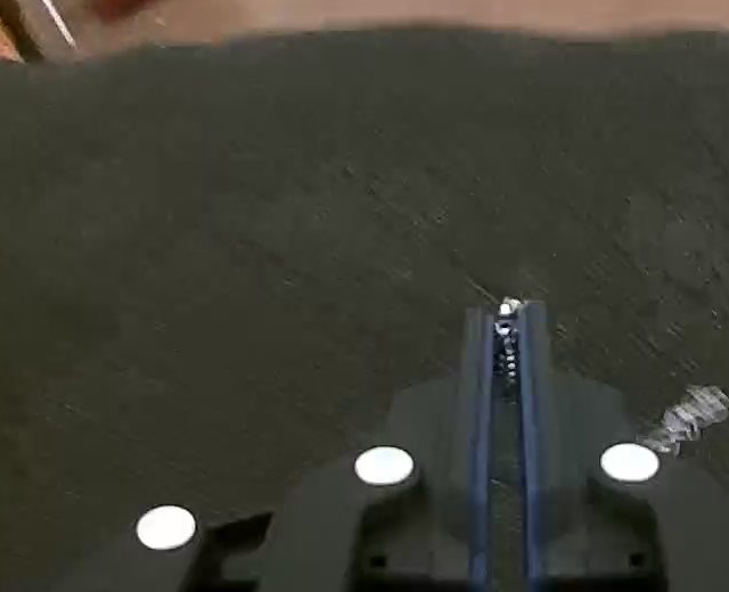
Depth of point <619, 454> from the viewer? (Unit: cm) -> Approx. 8.1 cm
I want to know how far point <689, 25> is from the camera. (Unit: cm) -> Approx. 94.4 cm
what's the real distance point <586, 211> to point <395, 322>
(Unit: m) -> Approx. 0.092 m
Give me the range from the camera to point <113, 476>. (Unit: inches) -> Approx. 11.0 in
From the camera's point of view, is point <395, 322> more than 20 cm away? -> Yep
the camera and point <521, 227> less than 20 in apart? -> Yep
